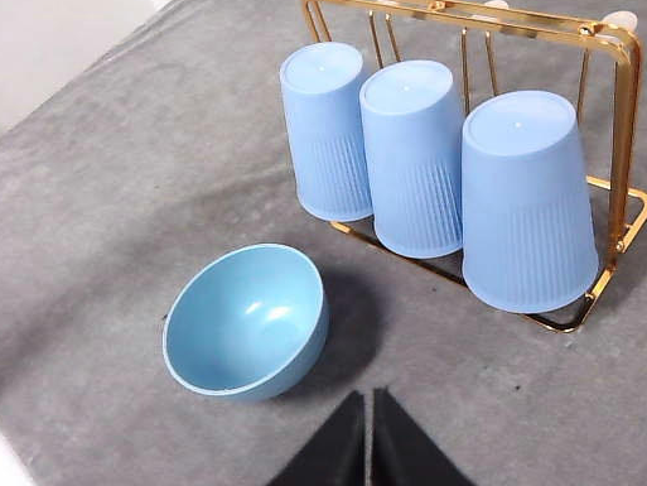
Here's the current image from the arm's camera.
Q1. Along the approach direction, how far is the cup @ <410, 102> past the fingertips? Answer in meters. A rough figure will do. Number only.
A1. 0.23

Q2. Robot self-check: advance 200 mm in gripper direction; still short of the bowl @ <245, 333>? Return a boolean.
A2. True

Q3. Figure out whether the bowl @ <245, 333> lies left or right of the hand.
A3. left

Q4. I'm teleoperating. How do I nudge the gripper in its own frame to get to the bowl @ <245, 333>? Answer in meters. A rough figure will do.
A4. 0.09 to the left, 0.13 down and 0.29 forward

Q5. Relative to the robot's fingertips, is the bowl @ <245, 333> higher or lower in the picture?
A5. Higher

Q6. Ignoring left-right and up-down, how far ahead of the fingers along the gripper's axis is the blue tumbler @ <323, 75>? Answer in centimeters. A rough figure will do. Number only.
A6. 29

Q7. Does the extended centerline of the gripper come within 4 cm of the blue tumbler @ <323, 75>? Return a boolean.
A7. False

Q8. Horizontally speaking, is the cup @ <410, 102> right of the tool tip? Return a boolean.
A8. True

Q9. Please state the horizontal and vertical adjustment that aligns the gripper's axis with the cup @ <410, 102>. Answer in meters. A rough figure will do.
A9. 0.03 to the right and 0.04 up

